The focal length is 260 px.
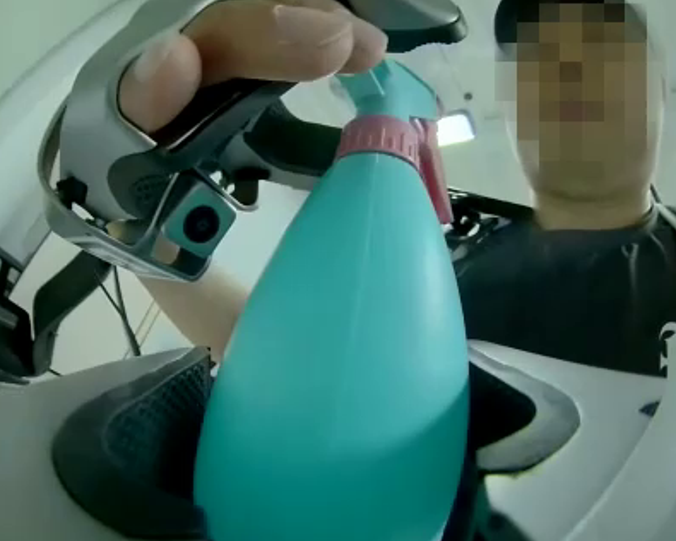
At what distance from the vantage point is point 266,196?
2.750 m

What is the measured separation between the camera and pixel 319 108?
6.884 ft

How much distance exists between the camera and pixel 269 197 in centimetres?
279.5

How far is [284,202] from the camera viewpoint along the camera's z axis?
2967mm

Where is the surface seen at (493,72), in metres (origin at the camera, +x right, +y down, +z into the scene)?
(0.963, -1.124, 1.134)

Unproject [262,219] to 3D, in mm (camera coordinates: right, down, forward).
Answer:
(-837, -547, 2754)

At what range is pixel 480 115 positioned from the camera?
4.758 feet

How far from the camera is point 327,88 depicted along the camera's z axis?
1.822m

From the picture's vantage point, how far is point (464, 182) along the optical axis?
2.110 metres

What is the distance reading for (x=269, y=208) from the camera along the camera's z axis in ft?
9.221

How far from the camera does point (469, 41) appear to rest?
40.47 inches

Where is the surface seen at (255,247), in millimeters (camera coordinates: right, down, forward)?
(-895, -236, 2734)
